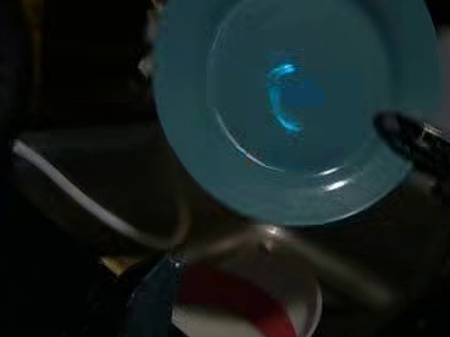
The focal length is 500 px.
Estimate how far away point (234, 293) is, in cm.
59.3
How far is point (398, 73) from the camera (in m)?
0.365
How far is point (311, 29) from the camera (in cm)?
35.4
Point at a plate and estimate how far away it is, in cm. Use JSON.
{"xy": [297, 31], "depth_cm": 35.3}
